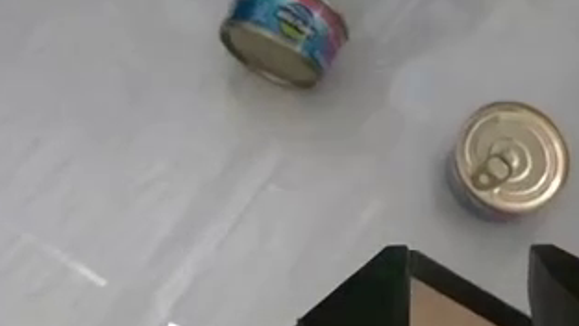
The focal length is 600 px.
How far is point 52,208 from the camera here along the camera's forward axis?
0.448 m

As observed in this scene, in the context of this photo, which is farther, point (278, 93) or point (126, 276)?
point (278, 93)

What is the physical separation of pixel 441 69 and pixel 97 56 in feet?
0.869

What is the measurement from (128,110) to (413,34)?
9.05 inches

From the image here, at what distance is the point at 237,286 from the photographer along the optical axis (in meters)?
0.429

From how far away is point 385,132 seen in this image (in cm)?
46.5

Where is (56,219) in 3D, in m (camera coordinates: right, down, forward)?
(-0.155, 0.039, 0.445)

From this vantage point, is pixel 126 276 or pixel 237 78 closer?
pixel 126 276

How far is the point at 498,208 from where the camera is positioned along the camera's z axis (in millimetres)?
402

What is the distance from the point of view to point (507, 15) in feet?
1.642

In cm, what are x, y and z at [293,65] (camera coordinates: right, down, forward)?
(0.5, -7.0, 43.9)

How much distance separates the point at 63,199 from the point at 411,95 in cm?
26.4

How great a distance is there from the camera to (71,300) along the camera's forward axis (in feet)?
1.401

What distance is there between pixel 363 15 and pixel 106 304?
0.291m

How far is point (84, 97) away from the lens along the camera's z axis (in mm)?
474

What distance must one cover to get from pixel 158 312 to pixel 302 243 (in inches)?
4.16

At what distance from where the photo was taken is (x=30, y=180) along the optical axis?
45.5 cm

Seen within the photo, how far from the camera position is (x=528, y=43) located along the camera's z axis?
0.491m

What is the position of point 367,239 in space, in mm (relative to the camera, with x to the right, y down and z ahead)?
(58, 56, 438)

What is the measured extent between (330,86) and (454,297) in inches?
9.80

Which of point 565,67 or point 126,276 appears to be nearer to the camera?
point 126,276
